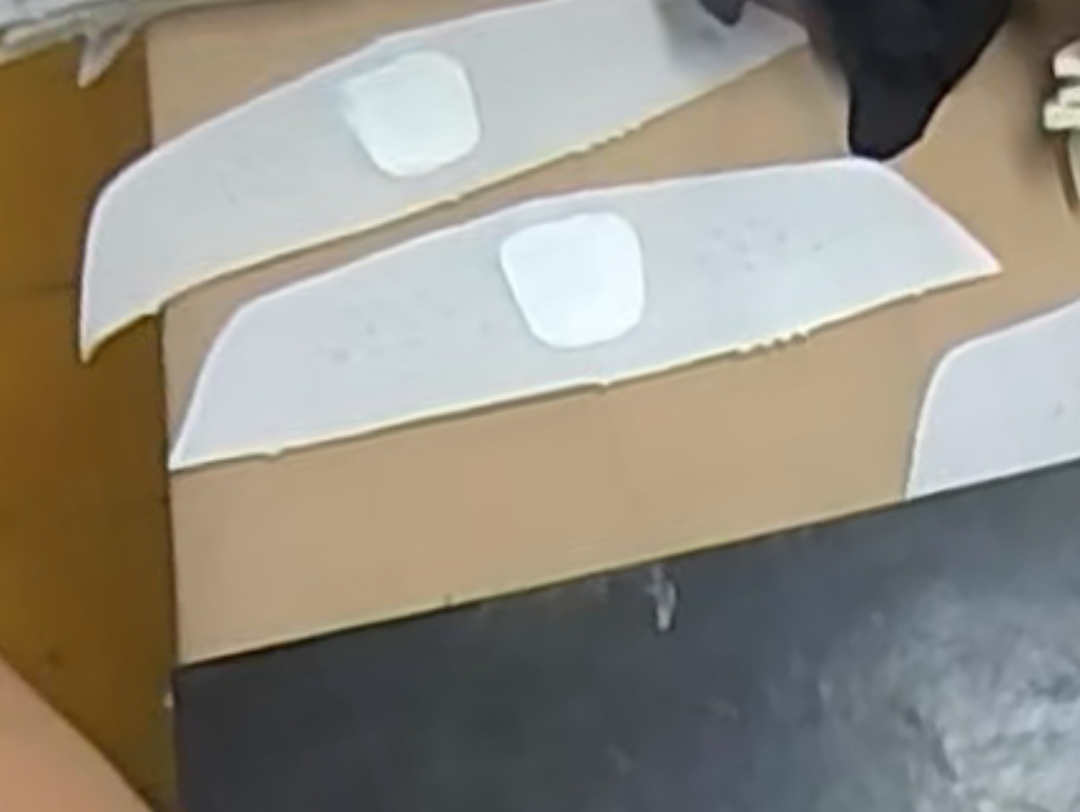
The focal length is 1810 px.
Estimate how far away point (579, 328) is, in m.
0.446
